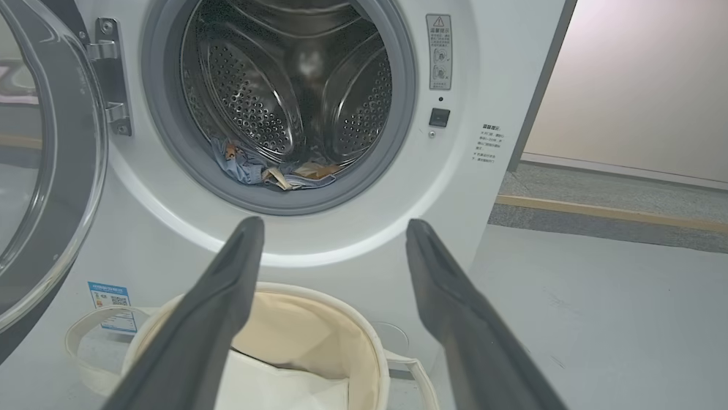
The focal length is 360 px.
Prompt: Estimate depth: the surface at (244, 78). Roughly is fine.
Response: It's roughly 76 cm from the lens.

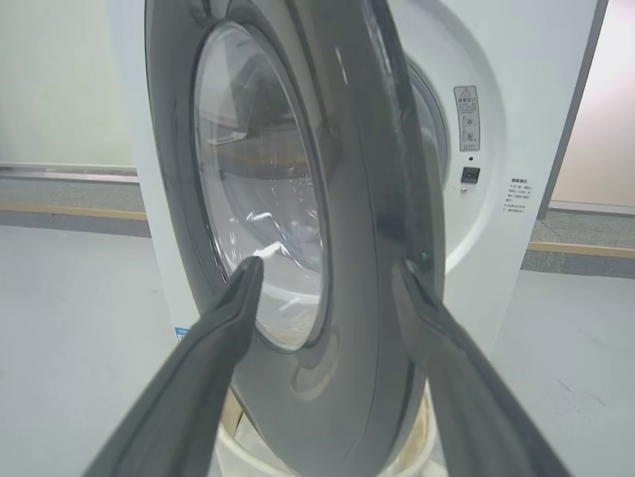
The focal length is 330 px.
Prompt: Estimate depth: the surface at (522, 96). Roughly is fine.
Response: It's roughly 37 cm from the lens.

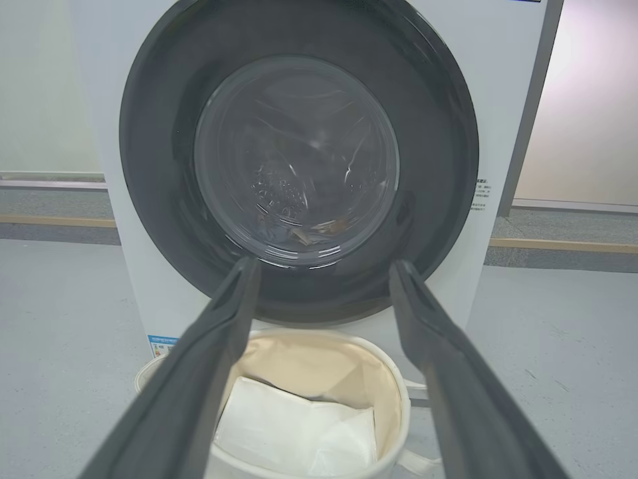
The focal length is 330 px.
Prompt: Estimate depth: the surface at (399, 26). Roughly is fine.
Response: It's roughly 35 cm from the lens.

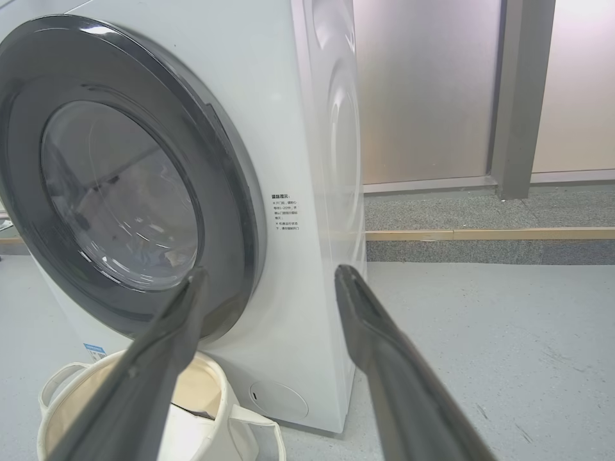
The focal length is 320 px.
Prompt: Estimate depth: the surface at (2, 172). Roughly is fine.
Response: It's roughly 45 cm from the lens.

